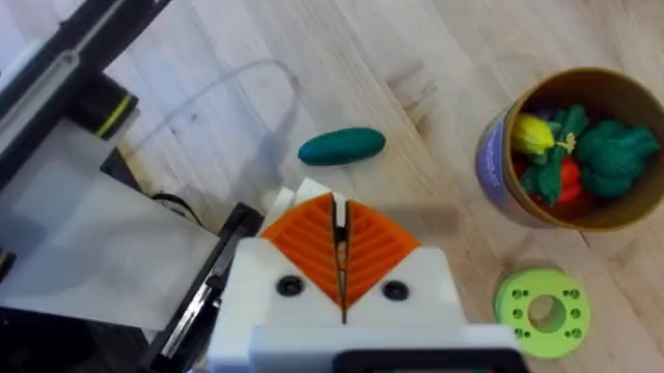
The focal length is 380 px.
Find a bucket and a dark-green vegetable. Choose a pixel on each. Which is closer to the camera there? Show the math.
Bucket: pixel (498, 164), depth: about 33.1 cm
Dark-green vegetable: pixel (342, 145), depth: about 37.9 cm
Compare the depths: 33.1 < 37.9
Answer: bucket
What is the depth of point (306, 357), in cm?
9.8
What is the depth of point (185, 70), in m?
0.419
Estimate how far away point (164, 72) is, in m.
0.420
